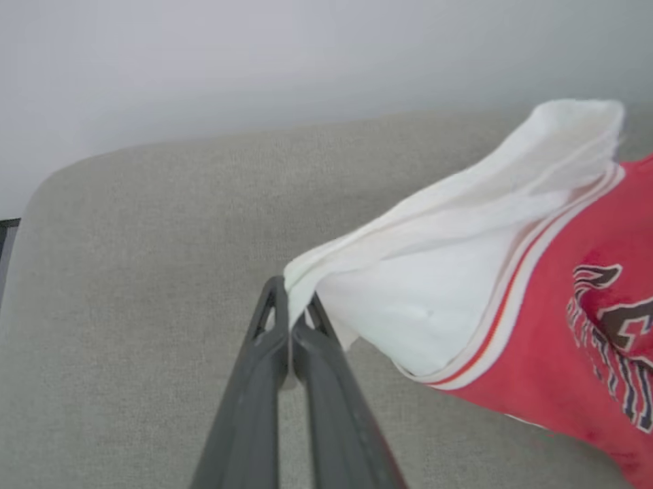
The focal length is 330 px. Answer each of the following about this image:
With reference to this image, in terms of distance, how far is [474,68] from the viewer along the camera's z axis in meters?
0.451

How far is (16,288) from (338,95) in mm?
425

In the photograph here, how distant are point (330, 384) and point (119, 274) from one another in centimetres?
27.6

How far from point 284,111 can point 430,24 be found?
20.3cm

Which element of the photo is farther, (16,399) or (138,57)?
(138,57)

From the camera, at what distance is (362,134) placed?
33.7 cm

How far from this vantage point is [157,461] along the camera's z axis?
0.227 meters

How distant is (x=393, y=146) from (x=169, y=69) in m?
0.274

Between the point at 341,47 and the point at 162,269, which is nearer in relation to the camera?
the point at 162,269

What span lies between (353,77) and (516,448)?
415 mm

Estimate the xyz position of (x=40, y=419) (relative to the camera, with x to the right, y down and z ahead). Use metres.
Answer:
(-0.220, 0.136, 0.231)

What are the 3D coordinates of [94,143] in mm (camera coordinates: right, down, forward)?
(-330, -145, 437)

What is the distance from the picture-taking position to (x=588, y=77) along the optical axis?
500 millimetres

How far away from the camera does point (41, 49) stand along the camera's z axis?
307mm

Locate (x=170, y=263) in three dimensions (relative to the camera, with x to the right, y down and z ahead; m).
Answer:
(-0.135, 0.017, 0.278)

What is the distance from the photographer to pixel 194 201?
30.1 cm

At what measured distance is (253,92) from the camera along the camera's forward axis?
419 millimetres

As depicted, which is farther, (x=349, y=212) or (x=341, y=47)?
(x=341, y=47)

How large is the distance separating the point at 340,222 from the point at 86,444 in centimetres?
26.3

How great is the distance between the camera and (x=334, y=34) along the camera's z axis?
0.369m

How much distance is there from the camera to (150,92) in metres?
0.386
